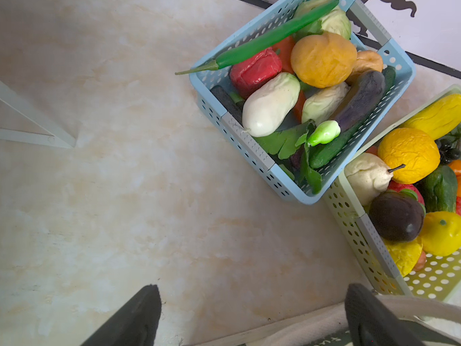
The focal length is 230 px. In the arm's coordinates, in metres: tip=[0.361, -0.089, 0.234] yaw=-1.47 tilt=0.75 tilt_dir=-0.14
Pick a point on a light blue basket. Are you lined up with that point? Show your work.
Light blue basket: pixel (252, 150)
Where the gripper would land if it went straight down: (211, 253)
Offset right in the picture: about 0.036 m
Offset up in the picture: about 0.112 m
Picture right, in the arm's axes = (cos(yaw), sin(yaw)) = (cos(-1.47), sin(-1.47)) = (0.101, -0.995)
Picture up, in the arm's axes = (-sin(yaw), cos(yaw)) = (0.995, 0.101)
Move = offset right * picture right + offset up * picture up = 0.036 * (0.101, -0.995) + 0.112 * (0.995, 0.101) = (0.115, -0.025) m
New position = tip + move = (0.361, -0.089) + (0.115, -0.025) = (0.476, -0.114) m
Length of the move = sqrt(0.115^2 + (-0.025)^2) = 0.118 m
Lined up (within 0.02 m)? 0.118 >= 0.02, so no
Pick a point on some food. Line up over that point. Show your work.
Food: pixel (407, 145)
Where the gripper would land if it went straight down: (211, 253)
Offset right in the picture: about 0.241 m
Offset up in the picture: about 0.128 m
Picture right, in the arm's axes = (cos(yaw), sin(yaw)) = (cos(-1.47), sin(-1.47)) = (0.101, -0.995)
Picture up, in the arm's axes = (-sin(yaw), cos(yaw)) = (0.995, 0.101)
Move = offset right * picture right + offset up * picture up = 0.241 * (0.101, -0.995) + 0.128 * (0.995, 0.101) = (0.152, -0.227) m
New position = tip + move = (0.361, -0.089) + (0.152, -0.227) = (0.513, -0.316) m
Length of the move = sqrt(0.152^2 + (-0.227)^2) = 0.273 m
Lined up before moving (within 0.02 m)? 0.273 >= 0.02, so no
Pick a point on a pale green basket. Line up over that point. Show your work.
Pale green basket: pixel (434, 283)
Where the gripper would land if it went straight down: (211, 253)
Offset right in the picture: about 0.305 m
Offset up in the picture: about -0.039 m
Picture right, in the arm's axes = (cos(yaw), sin(yaw)) = (cos(-1.47), sin(-1.47)) = (0.101, -0.995)
Picture up, in the arm's axes = (-sin(yaw), cos(yaw)) = (0.995, 0.101)
Move = offset right * picture right + offset up * picture up = 0.305 * (0.101, -0.995) + (-0.039) * (0.995, 0.101) = (-0.008, -0.307) m
New position = tip + move = (0.361, -0.089) + (-0.008, -0.307) = (0.353, -0.396) m
Length of the move = sqrt((-0.008)^2 + (-0.307)^2) = 0.307 m
Lined up before moving (within 0.02 m)? 0.307 >= 0.02, so no
